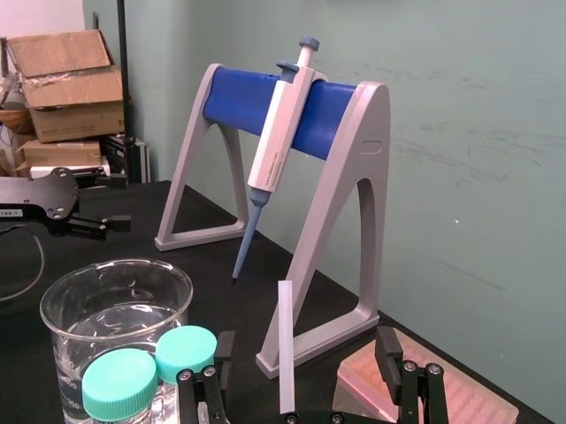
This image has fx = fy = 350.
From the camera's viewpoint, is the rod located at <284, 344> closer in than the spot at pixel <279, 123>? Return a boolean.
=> True
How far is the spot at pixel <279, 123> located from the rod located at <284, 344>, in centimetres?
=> Between the spot at pixel <279, 123> and the rod located at <284, 344>, the distance is 21.8cm.
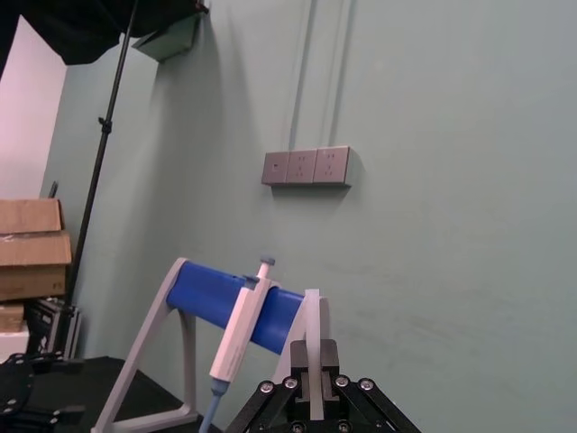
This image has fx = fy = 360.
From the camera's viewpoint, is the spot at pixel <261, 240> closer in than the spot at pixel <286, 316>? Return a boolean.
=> False
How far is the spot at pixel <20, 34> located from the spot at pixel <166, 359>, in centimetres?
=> Between the spot at pixel <20, 34> and the spot at pixel <166, 359>, the distance is 228.5cm.
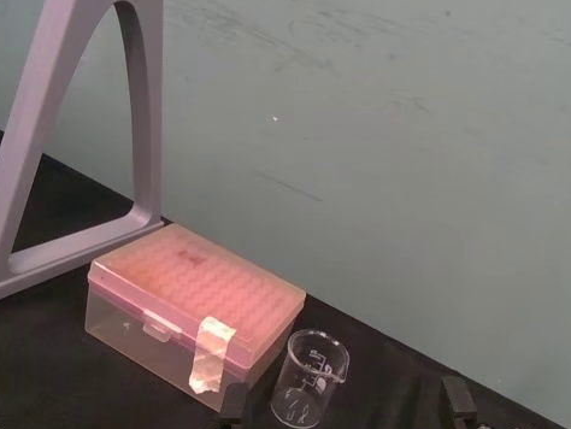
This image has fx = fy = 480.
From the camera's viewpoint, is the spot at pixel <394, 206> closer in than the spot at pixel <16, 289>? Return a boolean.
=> False
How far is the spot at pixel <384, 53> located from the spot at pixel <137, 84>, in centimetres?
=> Between the spot at pixel <384, 53> and the spot at pixel <137, 84>, the distance is 36.0cm.
